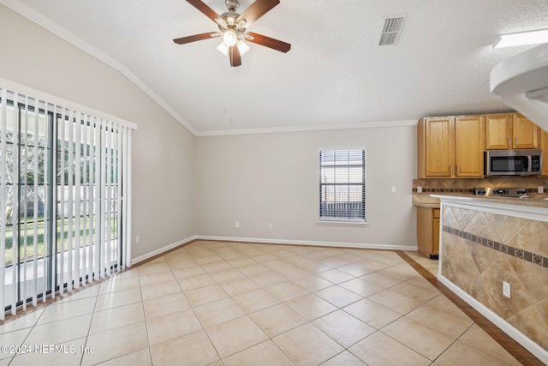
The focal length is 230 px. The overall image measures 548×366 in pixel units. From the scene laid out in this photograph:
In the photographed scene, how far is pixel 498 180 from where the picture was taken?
4082 mm

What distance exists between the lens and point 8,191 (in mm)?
2139

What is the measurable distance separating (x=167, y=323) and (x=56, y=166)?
2101mm

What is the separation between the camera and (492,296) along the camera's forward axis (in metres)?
2.11

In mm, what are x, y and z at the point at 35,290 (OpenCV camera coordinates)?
(-2419, 1086, 2330)

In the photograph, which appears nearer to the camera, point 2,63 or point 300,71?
point 2,63

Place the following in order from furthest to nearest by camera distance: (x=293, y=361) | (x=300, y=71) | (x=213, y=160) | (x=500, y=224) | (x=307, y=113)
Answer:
1. (x=213, y=160)
2. (x=307, y=113)
3. (x=300, y=71)
4. (x=500, y=224)
5. (x=293, y=361)

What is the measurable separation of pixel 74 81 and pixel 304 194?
12.8 ft

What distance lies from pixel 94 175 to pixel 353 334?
135 inches

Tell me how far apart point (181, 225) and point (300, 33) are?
4.02 metres

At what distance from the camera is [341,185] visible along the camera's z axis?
4664 millimetres

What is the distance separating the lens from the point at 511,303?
6.32 feet

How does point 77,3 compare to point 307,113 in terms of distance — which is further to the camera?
point 307,113

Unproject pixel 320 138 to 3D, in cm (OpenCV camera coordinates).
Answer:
(96, -91, 471)

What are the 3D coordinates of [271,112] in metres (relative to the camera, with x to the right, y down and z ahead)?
(-0.04, -1.33, 4.34)

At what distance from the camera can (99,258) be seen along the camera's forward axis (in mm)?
3047

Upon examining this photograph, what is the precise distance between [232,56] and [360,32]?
4.75ft

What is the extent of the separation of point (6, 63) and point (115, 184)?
5.28ft

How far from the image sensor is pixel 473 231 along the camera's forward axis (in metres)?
2.40

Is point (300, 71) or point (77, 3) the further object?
point (300, 71)

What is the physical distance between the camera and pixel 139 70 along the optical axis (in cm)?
343

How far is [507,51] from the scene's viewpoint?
2.64 metres

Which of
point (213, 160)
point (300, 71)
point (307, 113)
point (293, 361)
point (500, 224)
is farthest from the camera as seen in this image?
point (213, 160)
